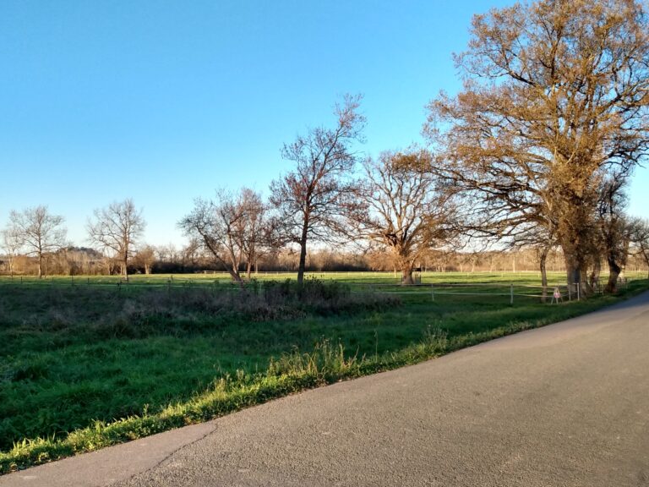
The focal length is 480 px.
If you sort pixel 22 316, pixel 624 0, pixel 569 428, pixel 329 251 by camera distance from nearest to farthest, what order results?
pixel 569 428
pixel 22 316
pixel 624 0
pixel 329 251

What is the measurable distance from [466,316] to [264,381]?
12.7 m

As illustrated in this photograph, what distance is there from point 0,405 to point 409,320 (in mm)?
13266

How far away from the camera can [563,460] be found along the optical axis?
435 cm

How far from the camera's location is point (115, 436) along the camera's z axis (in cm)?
497

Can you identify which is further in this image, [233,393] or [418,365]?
[418,365]

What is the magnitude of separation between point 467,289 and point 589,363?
99.9ft

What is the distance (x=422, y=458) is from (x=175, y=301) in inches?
648

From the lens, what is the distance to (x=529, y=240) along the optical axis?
25256mm

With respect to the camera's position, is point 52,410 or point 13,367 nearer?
point 52,410

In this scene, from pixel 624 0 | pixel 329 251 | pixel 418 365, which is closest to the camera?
pixel 418 365

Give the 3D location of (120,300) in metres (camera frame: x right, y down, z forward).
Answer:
(-10.91, 3.06, 24.62)

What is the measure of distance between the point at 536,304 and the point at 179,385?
20391mm

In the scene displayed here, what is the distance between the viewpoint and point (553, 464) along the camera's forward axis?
4246mm

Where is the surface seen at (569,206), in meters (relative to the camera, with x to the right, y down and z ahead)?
(11.40, -1.71, 23.37)

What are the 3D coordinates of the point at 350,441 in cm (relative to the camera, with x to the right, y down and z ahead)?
(24, 194, 470)

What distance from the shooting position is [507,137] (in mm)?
24270

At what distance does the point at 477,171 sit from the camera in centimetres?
2458

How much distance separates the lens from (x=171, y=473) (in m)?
3.89

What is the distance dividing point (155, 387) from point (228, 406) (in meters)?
2.82

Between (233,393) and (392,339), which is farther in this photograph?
(392,339)

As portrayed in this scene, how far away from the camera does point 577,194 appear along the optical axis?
23.6 m

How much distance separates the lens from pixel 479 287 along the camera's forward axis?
40753 millimetres
